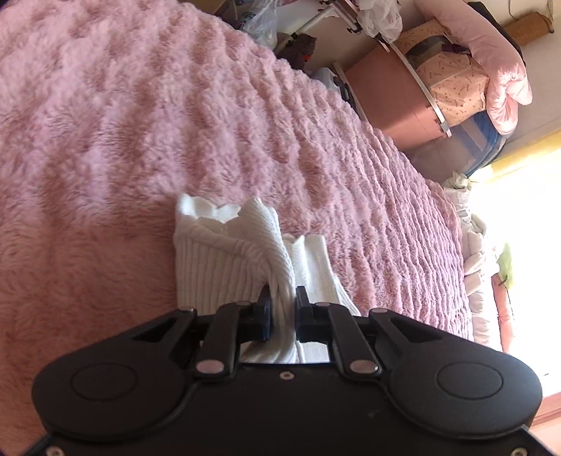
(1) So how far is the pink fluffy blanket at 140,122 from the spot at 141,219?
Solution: 0.105 m
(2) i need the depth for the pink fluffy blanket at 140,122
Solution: I'd estimate 0.220 m.
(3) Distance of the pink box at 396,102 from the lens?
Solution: I'd estimate 1.136 m.
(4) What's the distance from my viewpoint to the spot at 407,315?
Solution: Roughly 0.520 m from the viewpoint.
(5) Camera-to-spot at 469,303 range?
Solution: It's roughly 1.138 m from the lens.
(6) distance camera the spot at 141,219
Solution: Its depth is about 0.198 m.
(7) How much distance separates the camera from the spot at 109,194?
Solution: It's 0.181 m away.
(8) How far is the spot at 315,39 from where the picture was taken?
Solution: I'd say 0.993 m.
